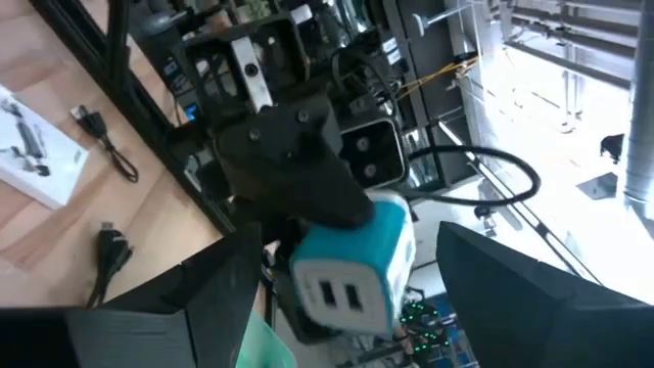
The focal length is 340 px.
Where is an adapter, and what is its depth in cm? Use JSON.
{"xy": [357, 268], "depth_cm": 9.5}
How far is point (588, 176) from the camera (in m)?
2.89
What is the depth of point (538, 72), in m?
3.51
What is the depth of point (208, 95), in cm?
14.9
